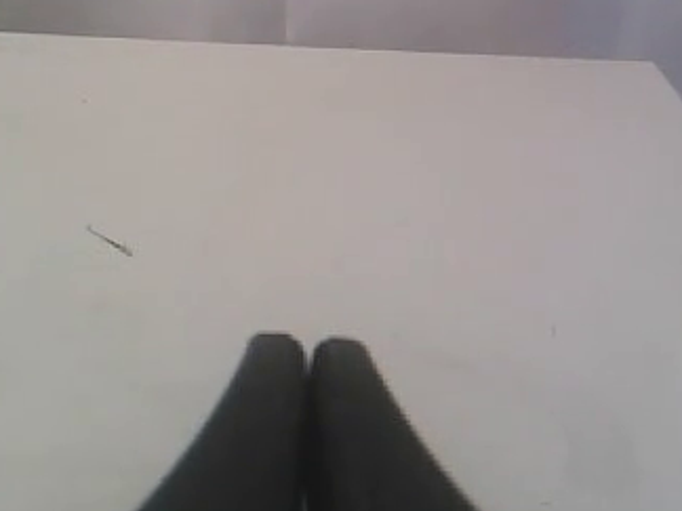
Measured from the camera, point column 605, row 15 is 71.6 cm away.
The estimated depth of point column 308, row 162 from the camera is 56.9 cm.
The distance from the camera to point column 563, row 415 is 41.3 cm.
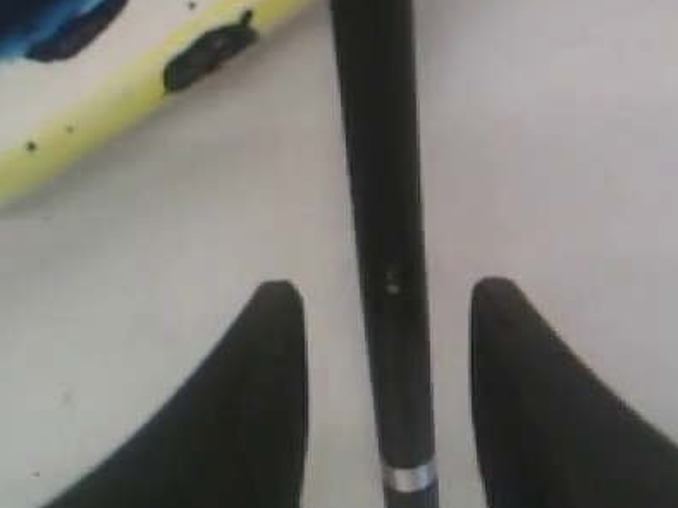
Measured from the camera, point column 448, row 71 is 13.3 cm away.
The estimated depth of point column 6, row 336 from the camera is 15.1 cm.
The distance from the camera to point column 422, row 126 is 13.8 cm.
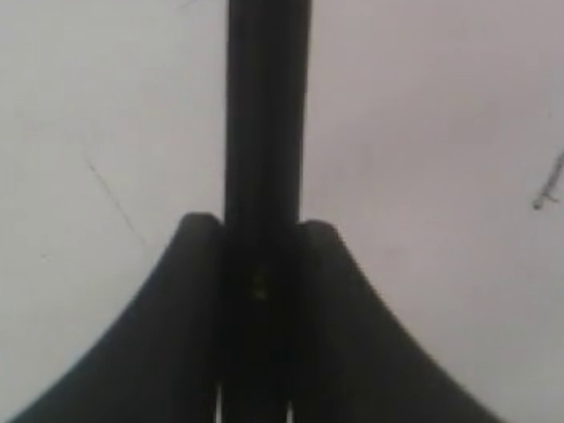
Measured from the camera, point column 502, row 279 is 21.6 cm away.
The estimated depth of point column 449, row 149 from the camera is 19.2 cm.
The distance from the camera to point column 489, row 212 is 20.4 cm.
